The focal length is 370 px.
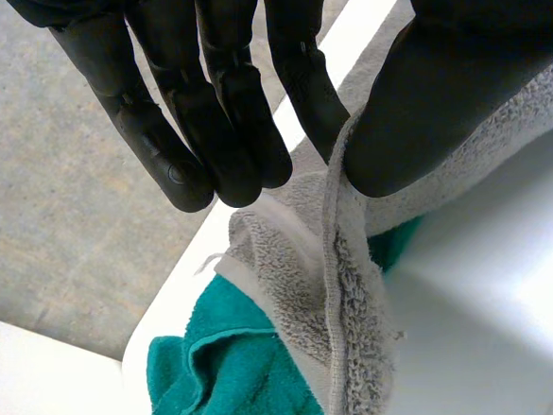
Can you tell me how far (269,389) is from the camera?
244 millimetres

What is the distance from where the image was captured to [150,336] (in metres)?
0.581

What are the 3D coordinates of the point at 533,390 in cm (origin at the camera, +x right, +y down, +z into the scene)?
(12.1, 8.7, 17.1)

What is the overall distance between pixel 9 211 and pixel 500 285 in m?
0.593

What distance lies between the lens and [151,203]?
0.604 meters

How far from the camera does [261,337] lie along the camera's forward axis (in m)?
0.274

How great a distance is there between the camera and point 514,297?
196mm

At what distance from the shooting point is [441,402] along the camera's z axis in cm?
19.5

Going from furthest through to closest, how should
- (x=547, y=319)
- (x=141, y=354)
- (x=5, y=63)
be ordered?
(x=141, y=354), (x=5, y=63), (x=547, y=319)

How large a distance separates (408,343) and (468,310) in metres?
0.040

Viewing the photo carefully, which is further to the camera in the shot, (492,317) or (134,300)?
(134,300)

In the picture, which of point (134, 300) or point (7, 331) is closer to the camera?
point (7, 331)

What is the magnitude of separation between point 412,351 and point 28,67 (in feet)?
1.873

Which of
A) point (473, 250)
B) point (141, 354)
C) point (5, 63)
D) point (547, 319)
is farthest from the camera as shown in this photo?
point (141, 354)

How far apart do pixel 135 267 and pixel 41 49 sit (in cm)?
34.2

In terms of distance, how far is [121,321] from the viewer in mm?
618

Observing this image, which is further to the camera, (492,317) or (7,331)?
(7,331)

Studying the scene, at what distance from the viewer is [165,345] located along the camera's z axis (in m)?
0.353

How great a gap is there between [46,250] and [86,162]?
14.5 centimetres

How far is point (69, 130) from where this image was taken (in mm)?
534

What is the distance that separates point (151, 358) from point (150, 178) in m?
0.324

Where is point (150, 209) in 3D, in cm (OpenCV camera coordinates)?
(-20.4, 0.3, 60.5)

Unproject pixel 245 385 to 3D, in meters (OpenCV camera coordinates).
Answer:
(-0.021, 0.117, 0.243)
